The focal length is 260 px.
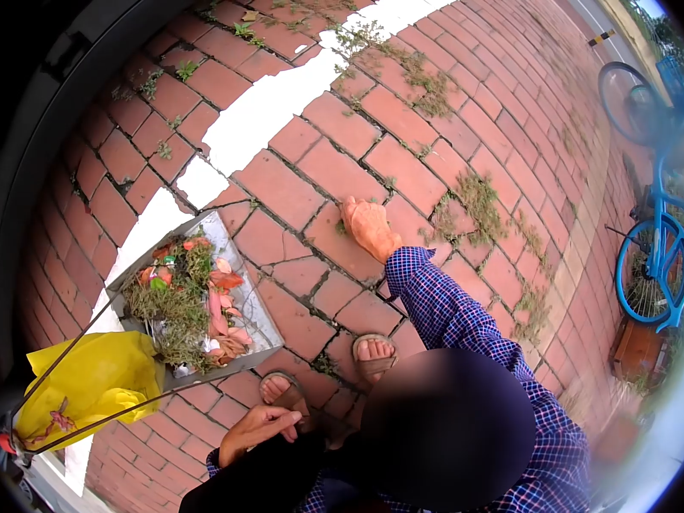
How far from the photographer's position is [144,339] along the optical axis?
0.409 m

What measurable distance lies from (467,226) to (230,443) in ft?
2.391

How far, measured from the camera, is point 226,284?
1.761ft

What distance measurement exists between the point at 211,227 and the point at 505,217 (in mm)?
783

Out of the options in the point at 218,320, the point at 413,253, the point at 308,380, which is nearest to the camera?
the point at 413,253

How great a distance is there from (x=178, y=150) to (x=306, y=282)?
461 millimetres

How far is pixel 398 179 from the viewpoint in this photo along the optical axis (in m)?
0.601

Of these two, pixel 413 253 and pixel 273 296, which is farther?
pixel 273 296

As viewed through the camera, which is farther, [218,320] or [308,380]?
[308,380]

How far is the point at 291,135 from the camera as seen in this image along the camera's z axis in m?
0.562

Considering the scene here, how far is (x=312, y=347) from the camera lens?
59.4 centimetres

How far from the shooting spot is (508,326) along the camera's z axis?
0.695 meters

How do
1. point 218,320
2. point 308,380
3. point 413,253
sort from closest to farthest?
point 413,253
point 218,320
point 308,380

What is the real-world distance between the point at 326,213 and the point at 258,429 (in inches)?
18.31

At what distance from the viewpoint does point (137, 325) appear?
464 mm

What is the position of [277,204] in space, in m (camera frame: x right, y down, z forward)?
(-0.146, -0.116, 0.572)

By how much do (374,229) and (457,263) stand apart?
295mm

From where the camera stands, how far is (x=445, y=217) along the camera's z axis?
0.636 m

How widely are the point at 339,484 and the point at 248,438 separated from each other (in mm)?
176

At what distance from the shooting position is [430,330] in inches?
15.96

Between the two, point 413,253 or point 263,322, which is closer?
point 413,253

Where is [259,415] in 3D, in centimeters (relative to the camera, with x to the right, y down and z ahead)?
(-15.0, 29.2, 39.9)

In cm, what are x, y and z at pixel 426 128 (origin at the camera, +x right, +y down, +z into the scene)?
(22.6, -33.9, 61.4)
